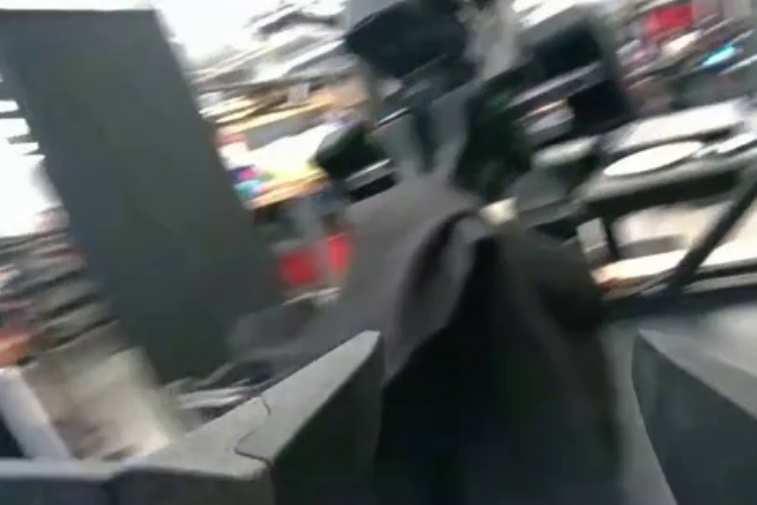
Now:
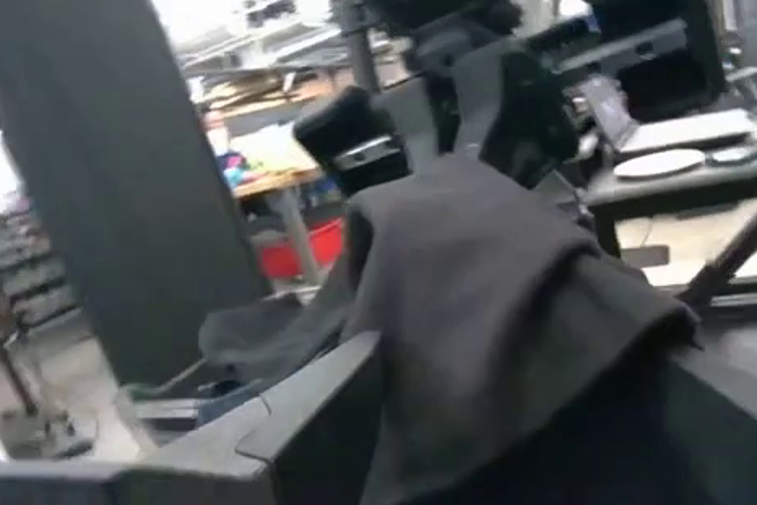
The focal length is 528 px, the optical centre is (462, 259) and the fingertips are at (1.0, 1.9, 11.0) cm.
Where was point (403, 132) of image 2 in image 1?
[397, 157]
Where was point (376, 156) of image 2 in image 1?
[377, 176]
